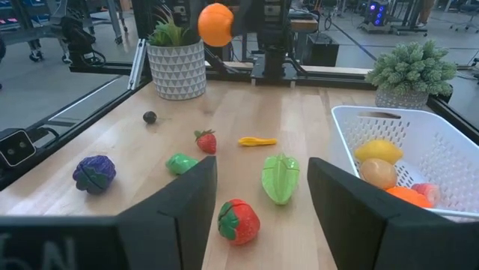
If the small strawberry @ (205, 137) stays put and the yellow lemon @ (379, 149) is nudged so they separate, which way is the yellow lemon nudged, left or right, as the camera sees it?
a. right
b. left
a
With pixel x growing to the right, is the x of the yellow lemon minus the x of the large strawberry @ (238, 220) negative or positive?
a. negative
b. positive
b
Pick true or false: in the wrist camera view, the gripper is to the right of the tiny dark fruit @ (150, 115).
a. true
b. false
a
Would moving the large strawberry @ (238, 220) rightward in the camera view bring it horizontally closer to the tiny dark fruit @ (150, 115)?
a. yes
b. no
b
With two side-by-side cameras at this spot, which would have the smaller pixel offset between views: the small strawberry @ (205, 137) or the large strawberry @ (238, 220)?
a. the large strawberry
b. the small strawberry
b
